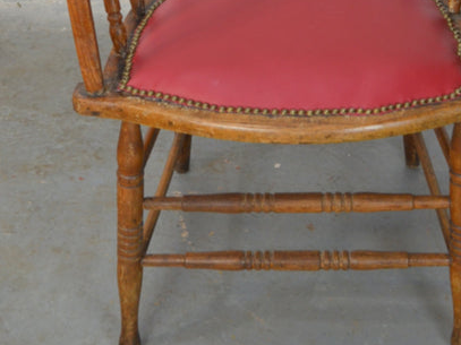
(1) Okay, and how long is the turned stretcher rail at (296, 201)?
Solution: ~1.3 feet
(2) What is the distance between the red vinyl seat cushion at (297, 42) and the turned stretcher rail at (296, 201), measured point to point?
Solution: ~0.7 feet
